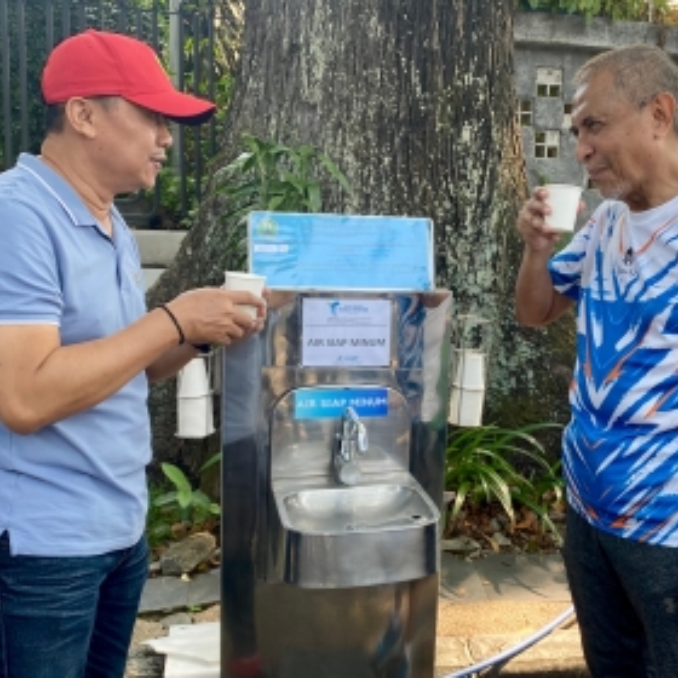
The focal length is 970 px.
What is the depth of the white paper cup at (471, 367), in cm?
269.1
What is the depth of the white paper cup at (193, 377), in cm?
237.9
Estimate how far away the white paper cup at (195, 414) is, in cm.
239.3
